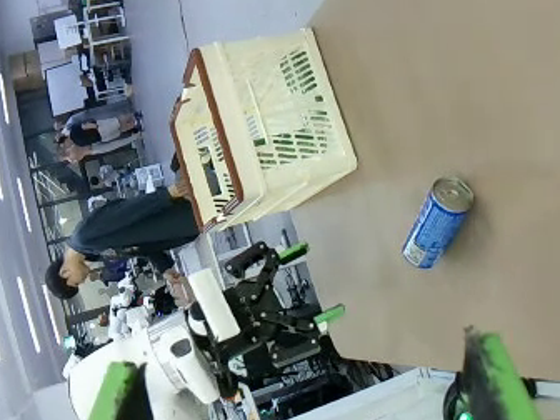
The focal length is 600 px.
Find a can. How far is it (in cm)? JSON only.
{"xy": [439, 220], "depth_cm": 70.3}
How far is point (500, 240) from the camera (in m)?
0.68
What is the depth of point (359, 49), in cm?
86.4
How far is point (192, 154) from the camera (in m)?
1.21
